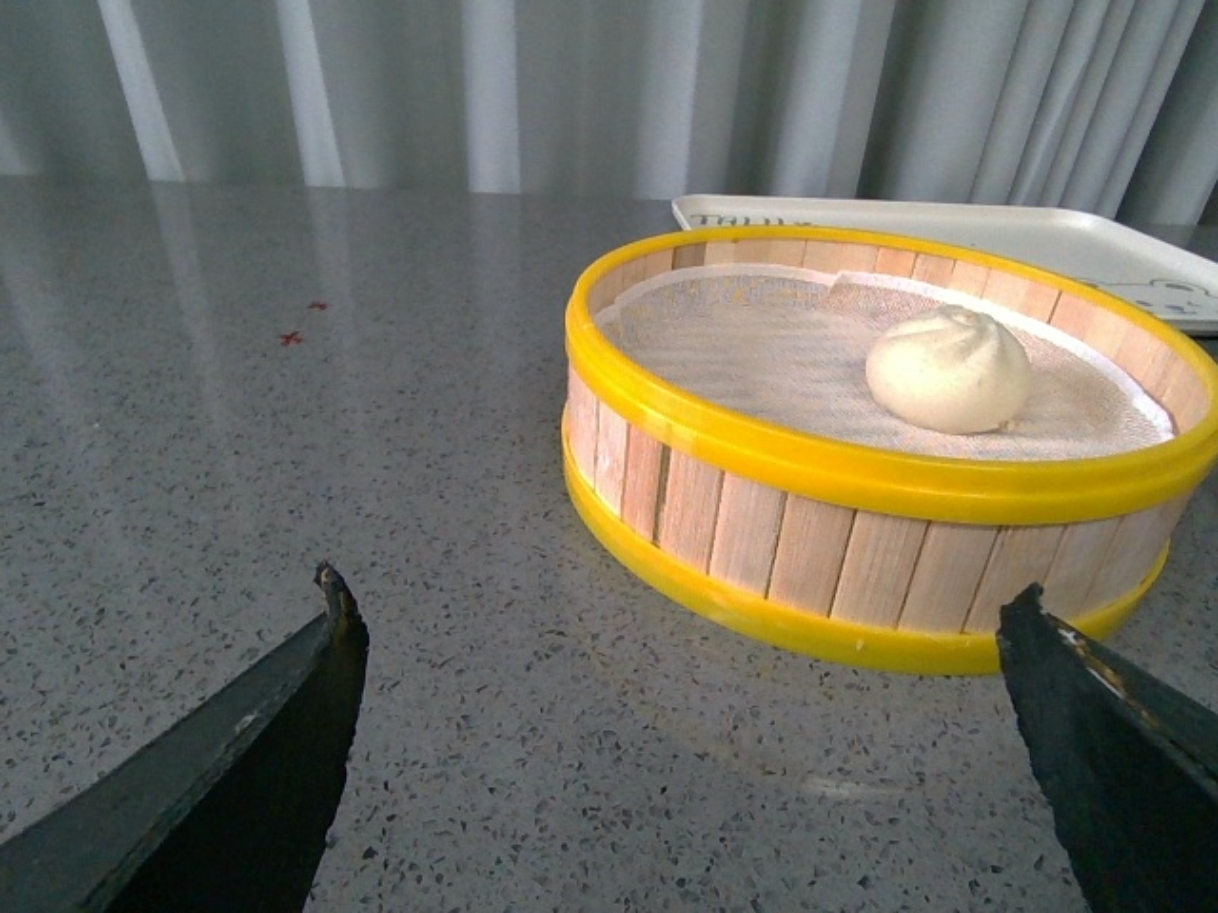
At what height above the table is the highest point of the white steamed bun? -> 0.062 meters
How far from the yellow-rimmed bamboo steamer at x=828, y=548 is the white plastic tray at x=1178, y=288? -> 0.534 meters
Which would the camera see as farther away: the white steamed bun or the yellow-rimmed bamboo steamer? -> The white steamed bun
